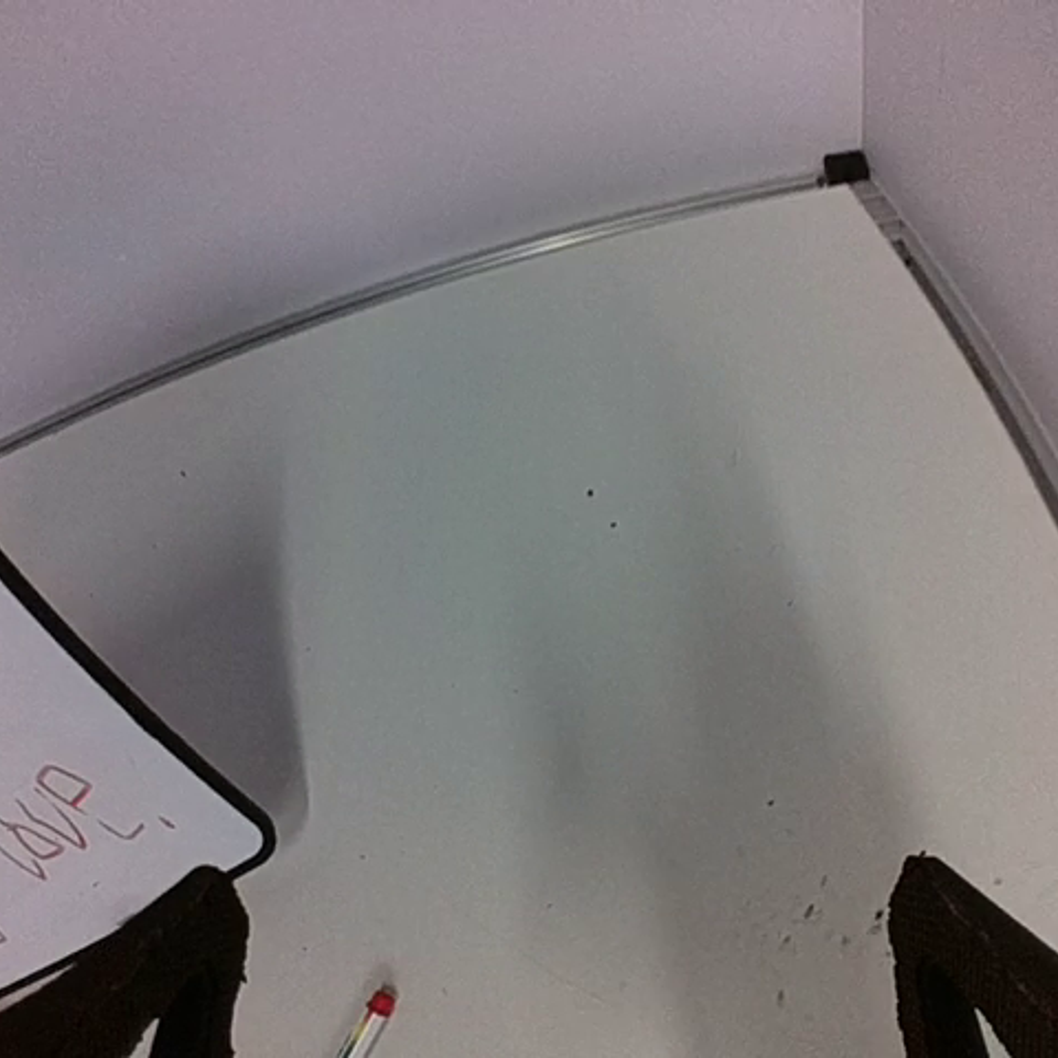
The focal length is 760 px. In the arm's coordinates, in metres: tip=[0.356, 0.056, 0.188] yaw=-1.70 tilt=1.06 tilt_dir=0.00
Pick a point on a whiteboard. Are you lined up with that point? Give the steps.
Whiteboard: at (42, 805)
Where the gripper would land if it went straight down: (692, 942)
Gap right in the picture ≈ -0.235 m
Gap up in the picture ≈ 0.030 m
Picture right, in the arm's axes = (cos(yaw), sin(yaw)) = (cos(-1.70), sin(-1.70)) = (-0.129, -0.992)
Picture up, in the arm's axes = (-sin(yaw), cos(yaw)) = (0.992, -0.129)
Move = gap right × picture right + gap up × picture up = -0.235 × (-0.129, -0.992) + 0.030 × (0.992, -0.129) = (0.060, 0.229) m
Goal = tip + move = (0.356, 0.056) + (0.060, 0.229) = (0.416, 0.285) m
Distance to move = √(0.060² + 0.229²) = 0.237 m
Lined up (within 0.02 m)? 0.237 ≥ 0.02, so no
